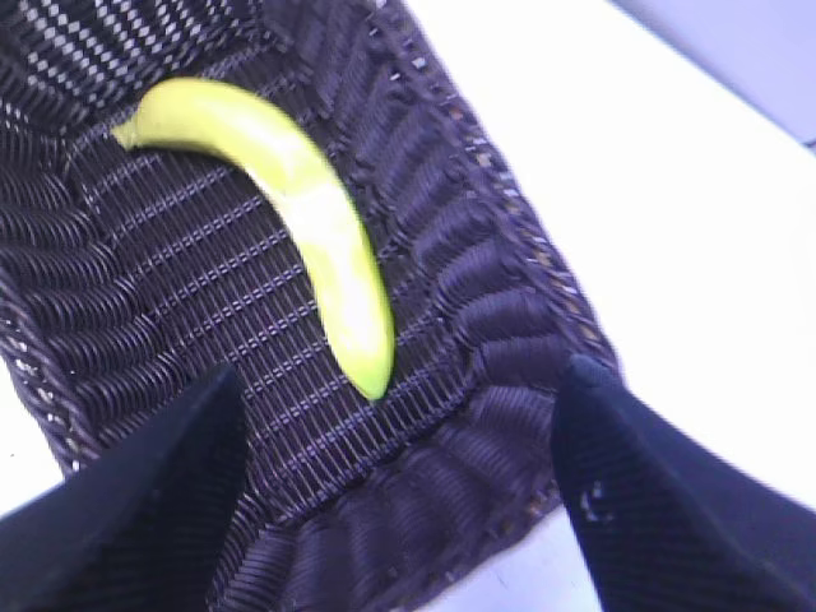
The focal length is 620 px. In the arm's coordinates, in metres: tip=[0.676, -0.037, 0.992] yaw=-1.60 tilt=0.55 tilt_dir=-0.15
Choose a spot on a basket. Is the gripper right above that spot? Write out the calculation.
Basket: at (497, 254)
Spot straight below the gripper: (369, 381)
Error right in the picture ≈ 0.054 m
Error up in the picture ≈ 0.057 m
Picture right, in the arm's axes = (cos(yaw), sin(yaw)) = (cos(-1.60), sin(-1.60)) = (-0.029, -1.000)
Picture up, in the arm's axes = (-sin(yaw), cos(yaw)) = (1.000, -0.029)
Move = error right * picture right + error up * picture up = 0.054 * (-0.029, -1.000) + 0.057 * (1.000, -0.029) = (0.055, -0.056) m
New position = tip + move = (0.676, -0.037) + (0.055, -0.056) = (0.731, -0.093) m
Distance to move = sqrt(0.055^2 + (-0.056)^2) = 0.078 m
Lined up (within 0.02 m)? 0.078 >= 0.02, so no
